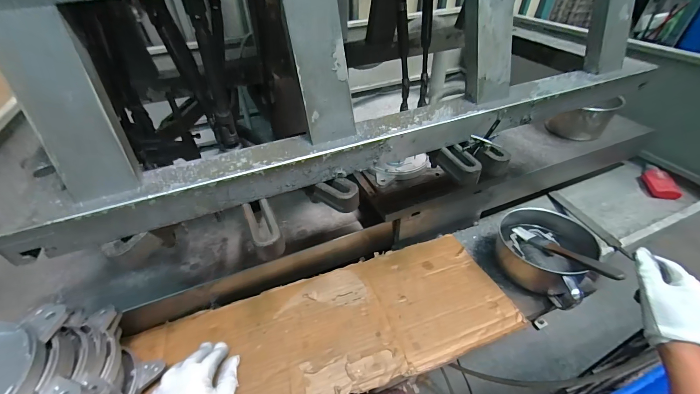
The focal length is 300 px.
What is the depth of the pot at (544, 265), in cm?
51.6
